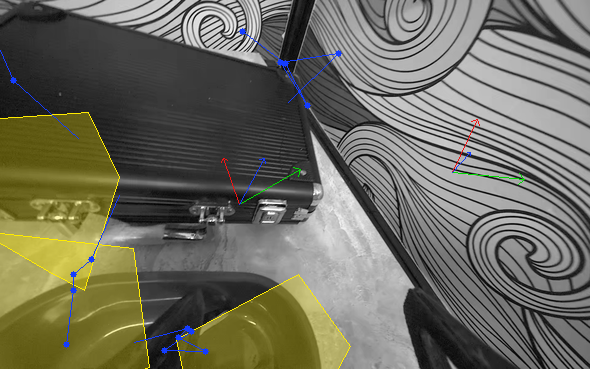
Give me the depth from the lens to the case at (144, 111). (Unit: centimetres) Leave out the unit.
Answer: 18.9
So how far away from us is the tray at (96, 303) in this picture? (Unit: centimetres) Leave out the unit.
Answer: 13.5
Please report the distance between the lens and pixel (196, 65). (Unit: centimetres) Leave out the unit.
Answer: 25.1
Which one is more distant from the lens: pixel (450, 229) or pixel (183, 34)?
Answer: pixel (183, 34)
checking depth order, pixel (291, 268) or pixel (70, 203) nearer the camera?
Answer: pixel (70, 203)
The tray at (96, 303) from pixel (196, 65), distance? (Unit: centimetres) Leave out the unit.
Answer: 23.7
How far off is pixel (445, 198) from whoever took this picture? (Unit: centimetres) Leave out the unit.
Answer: 28.4
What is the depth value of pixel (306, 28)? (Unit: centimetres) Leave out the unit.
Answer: 44.1
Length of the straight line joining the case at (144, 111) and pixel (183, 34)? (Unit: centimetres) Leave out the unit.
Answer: 28.7
